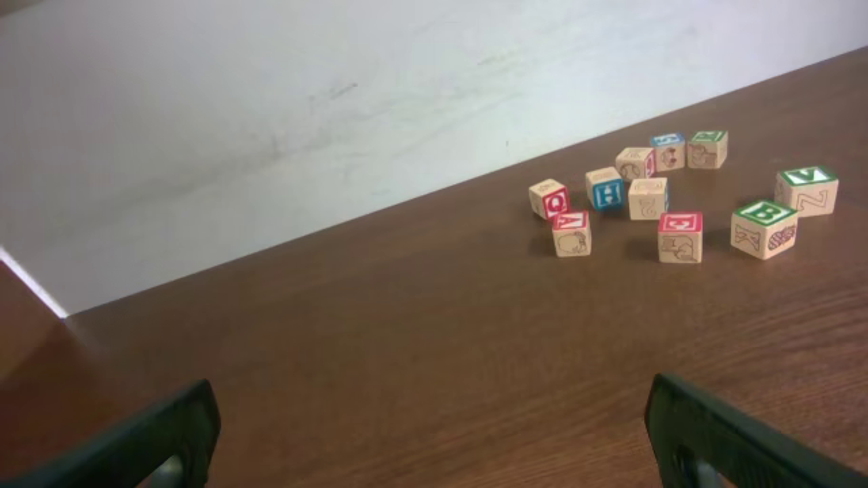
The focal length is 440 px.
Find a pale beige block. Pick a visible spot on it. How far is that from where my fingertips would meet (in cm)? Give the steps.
Where the fingertips would meet: pixel (431, 400), depth ≈ 9.5 cm
Pale beige block: pixel (647, 199), depth ≈ 40.5 cm
Forward = object depth − fingertip depth = 40.5 − 9.5 = 31.0 cm
Right of the fingertips ≈ 19.7 cm
Down from the fingertips ≈ -7.5 cm
Distance = √(forward² + right² + down²) = √(31.0² + 19.7² + (-7.5)²) = 37.5 cm
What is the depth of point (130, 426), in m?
0.07
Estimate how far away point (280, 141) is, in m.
0.57
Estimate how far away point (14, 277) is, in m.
0.60
